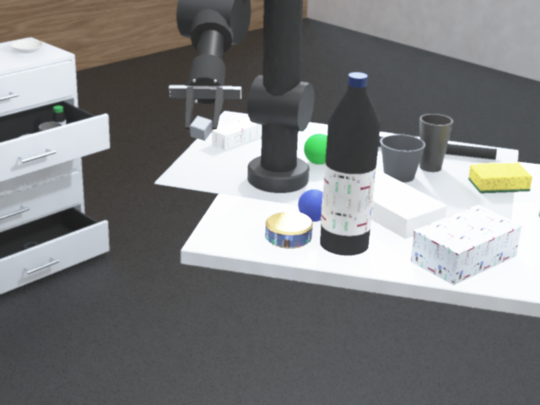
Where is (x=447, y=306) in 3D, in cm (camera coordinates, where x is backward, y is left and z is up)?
(-295.1, -58.7, -34.4)

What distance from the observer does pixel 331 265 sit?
1.513m

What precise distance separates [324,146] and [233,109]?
2.757 m

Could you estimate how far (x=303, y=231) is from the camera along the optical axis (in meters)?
1.550

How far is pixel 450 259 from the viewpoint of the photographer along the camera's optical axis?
1457 mm

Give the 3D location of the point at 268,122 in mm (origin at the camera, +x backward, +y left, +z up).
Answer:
(-1725, 2, 154)

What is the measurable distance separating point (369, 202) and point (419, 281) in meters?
0.158

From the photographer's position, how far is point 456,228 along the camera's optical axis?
151.8 centimetres

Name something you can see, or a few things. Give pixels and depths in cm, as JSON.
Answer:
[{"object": "sponge", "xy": [499, 177], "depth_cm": 178.2}, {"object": "cube", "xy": [201, 128], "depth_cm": 138.7}]

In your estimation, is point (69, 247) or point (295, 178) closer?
point (295, 178)

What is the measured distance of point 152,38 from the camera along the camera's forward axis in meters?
5.354

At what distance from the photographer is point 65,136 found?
111.55 inches

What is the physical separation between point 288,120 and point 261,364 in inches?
44.48

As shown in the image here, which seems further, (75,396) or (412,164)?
(75,396)

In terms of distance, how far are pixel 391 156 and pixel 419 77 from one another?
3.472 metres

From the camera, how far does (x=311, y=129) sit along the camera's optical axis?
6.809 ft

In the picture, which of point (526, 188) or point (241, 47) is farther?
point (241, 47)

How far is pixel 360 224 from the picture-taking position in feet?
4.996
